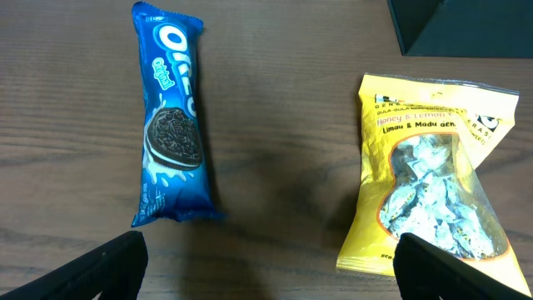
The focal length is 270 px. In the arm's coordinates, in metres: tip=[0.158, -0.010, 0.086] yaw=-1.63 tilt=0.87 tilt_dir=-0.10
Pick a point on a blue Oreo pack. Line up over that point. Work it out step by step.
Blue Oreo pack: pixel (175, 183)
Spot straight below the gripper: (259, 256)
Error right in the picture: about -0.052 m
Error up in the picture: about 0.039 m
Picture right, in the arm's axes = (cos(yaw), sin(yaw)) = (cos(-1.63), sin(-1.63)) = (-0.059, -0.998)
Picture up, in the arm's axes = (-sin(yaw), cos(yaw)) = (0.998, -0.059)
Move = error right * picture right + error up * picture up = -0.052 * (-0.059, -0.998) + 0.039 * (0.998, -0.059) = (0.042, 0.050) m
Goal = tip + move = (0.158, -0.010) + (0.042, 0.050) = (0.200, 0.040) m
Length of the move = sqrt(0.042^2 + 0.050^2) = 0.065 m
Lined up before moving (within 0.02 m)? 0.065 >= 0.02, so no
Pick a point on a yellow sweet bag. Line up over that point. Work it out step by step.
Yellow sweet bag: pixel (437, 122)
Spot straight below the gripper: (259, 256)
Error right in the picture: about 0.116 m
Error up in the picture: about 0.082 m
Picture right, in the arm's axes = (cos(yaw), sin(yaw)) = (cos(-1.63), sin(-1.63)) = (-0.059, -0.998)
Picture up, in the arm's axes = (-sin(yaw), cos(yaw)) = (0.998, -0.059)
Move = error right * picture right + error up * picture up = 0.116 * (-0.059, -0.998) + 0.082 * (0.998, -0.059) = (0.075, -0.121) m
Goal = tip + move = (0.158, -0.010) + (0.075, -0.121) = (0.233, -0.131) m
Length of the move = sqrt(0.075^2 + (-0.121)^2) = 0.142 m
Lined up before moving (within 0.02 m)? 0.142 >= 0.02, so no
